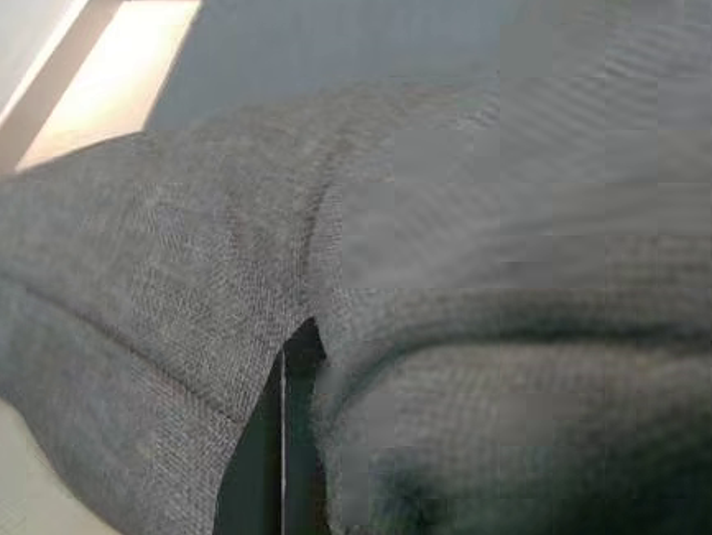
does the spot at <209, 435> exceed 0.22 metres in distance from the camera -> No
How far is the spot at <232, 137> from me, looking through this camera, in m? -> About 0.14 metres
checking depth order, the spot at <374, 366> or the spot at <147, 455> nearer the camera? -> The spot at <374, 366>
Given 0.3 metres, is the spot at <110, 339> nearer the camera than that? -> Yes
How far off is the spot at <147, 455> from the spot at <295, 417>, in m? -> About 0.05 metres
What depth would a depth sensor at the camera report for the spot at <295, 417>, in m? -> About 0.08 metres
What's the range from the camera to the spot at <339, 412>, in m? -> About 0.07 metres
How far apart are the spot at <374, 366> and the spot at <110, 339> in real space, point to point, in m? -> About 0.07 metres
